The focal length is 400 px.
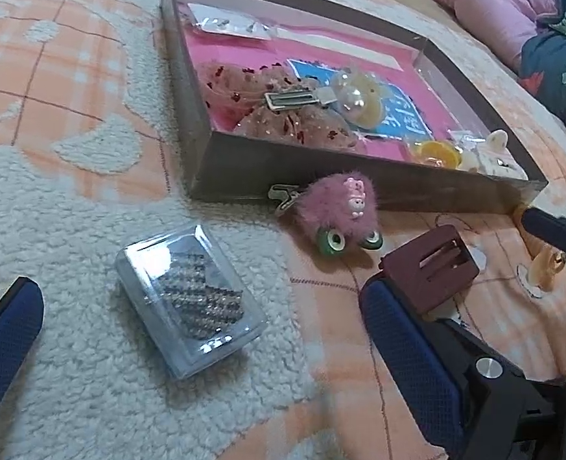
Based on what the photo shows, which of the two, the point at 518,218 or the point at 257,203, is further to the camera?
the point at 518,218

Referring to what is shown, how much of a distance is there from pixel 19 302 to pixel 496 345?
22.0 cm

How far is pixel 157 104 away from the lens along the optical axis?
8.06 inches

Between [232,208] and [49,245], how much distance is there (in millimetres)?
81

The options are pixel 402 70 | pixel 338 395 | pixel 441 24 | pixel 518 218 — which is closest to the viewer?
pixel 338 395

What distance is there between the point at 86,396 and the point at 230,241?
85 millimetres

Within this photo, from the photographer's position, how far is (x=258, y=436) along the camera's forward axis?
0.119 m

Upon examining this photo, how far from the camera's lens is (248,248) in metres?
0.166

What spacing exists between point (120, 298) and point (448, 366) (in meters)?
0.103

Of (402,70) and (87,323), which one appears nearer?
(87,323)

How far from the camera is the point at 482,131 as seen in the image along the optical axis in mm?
352

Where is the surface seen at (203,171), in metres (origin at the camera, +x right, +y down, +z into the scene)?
(-0.033, -0.024, 0.163)

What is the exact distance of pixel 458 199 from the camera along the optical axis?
0.246 metres

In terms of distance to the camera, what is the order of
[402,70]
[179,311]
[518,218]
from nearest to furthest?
[179,311] < [518,218] < [402,70]

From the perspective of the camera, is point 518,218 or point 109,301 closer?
point 109,301

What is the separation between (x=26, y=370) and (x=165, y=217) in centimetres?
8.4

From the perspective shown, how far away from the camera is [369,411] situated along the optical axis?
0.463 feet

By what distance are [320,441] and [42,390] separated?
92mm

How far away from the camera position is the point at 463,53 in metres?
0.610

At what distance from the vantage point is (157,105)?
8.04 inches

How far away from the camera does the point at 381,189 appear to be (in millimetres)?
207

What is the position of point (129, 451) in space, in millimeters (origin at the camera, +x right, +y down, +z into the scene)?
(-41, 67, 99)

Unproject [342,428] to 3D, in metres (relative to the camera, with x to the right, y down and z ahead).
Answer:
(0.025, 0.072, 0.132)
